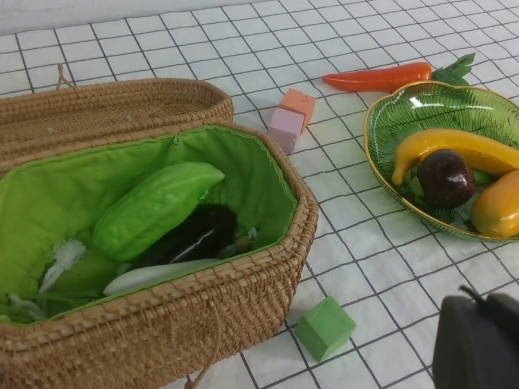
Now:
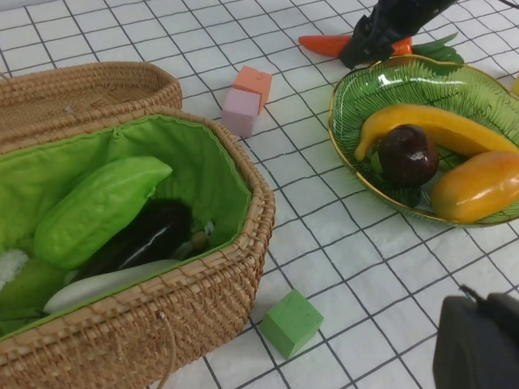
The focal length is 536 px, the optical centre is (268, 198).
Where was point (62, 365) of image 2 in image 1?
[120, 342]
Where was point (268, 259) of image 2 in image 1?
[305, 268]
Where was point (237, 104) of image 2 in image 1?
[283, 122]
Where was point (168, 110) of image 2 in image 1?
[224, 122]
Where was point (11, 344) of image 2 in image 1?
[78, 316]
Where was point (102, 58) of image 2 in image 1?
[159, 74]
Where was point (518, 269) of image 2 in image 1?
out of view
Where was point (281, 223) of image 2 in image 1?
[319, 235]
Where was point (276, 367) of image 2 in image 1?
[308, 368]
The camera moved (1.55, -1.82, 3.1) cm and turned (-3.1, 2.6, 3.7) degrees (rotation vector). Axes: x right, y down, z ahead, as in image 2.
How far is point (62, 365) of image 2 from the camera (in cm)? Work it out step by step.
Same point in image 1: (120, 342)
Lens distortion: small
Corrected for the turn = (120, 342) rotated by (3.1, -2.6, -3.7) degrees = (104, 323)
Shift in x = 104 − 62 = 42 px
Pixels from centre = 104 − 268 = -164 px
Depth = (focal length × move right − pixels from centre × move ahead) ÷ shift = (536 × 1.55 − (-164) × 3.1) ÷ 42 = (830.8 − (-508.4)) ÷ 42 = 1339.2 ÷ 42 = 31.9 cm
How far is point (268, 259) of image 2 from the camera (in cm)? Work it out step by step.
Same point in image 1: (305, 268)
Lens distortion: small
Corrected for the turn = (305, 268) rotated by (3.1, -2.6, -3.7) degrees = (284, 237)
Shift in y = 237 − 259 = -22 px
Pixels from centre = 237 − 198 = 39 px
Depth = (focal length × move down − pixels from centre × move ahead) ÷ shift = (536 × (-1.82) − 39 × 3.1) ÷ (-22) = (-975.52 − 120.9) ÷ (-22) = -1096.42 ÷ (-22) = 49.8 cm
